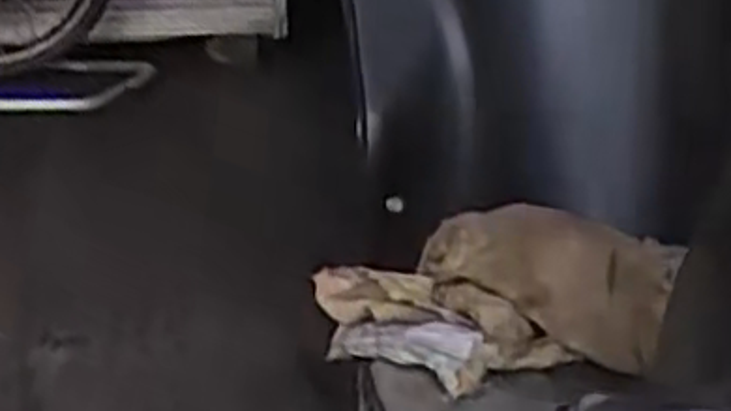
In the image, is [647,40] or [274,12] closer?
[647,40]

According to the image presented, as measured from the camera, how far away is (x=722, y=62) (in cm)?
119.1

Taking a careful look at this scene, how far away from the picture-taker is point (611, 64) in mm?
1151

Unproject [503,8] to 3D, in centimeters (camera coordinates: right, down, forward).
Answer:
(13.5, -19.4, 114.7)

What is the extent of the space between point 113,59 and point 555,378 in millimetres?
1858

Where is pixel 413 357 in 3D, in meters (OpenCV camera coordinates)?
(0.028, 0.088, 0.668)

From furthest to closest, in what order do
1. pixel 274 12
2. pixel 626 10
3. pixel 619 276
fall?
pixel 274 12 → pixel 626 10 → pixel 619 276

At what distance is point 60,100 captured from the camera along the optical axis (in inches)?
84.57

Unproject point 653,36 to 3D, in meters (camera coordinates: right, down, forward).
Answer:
(0.275, -0.161, 1.123)

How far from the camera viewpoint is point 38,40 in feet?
7.319

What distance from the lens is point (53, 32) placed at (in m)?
2.244

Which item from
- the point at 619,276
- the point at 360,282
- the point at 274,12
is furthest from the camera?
the point at 274,12

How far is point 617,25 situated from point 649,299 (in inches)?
19.09

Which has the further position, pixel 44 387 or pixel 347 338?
pixel 44 387

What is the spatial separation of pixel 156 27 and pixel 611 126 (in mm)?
1471

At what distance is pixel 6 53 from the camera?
2234 mm

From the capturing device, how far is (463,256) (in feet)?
2.336

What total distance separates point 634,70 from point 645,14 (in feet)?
0.364

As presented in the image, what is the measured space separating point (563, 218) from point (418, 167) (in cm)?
30.6

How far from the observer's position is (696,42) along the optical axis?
44.76 inches

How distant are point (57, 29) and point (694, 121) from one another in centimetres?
137.4

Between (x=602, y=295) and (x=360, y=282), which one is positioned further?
(x=360, y=282)

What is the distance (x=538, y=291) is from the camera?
2.246ft
